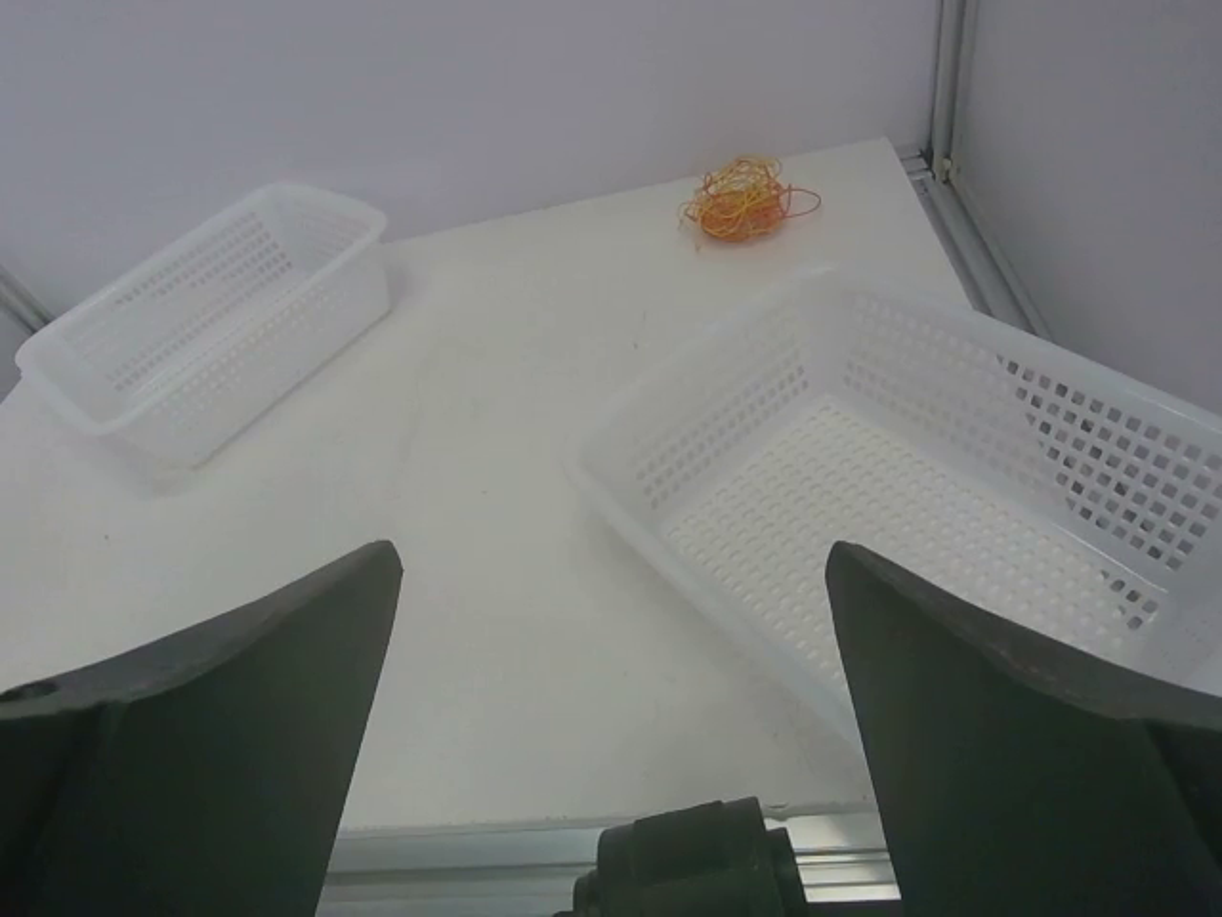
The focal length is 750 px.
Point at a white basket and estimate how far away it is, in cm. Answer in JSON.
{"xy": [210, 304], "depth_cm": 88.8}
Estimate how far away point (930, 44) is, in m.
0.801
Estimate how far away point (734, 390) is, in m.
0.559
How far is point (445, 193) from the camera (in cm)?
92.0
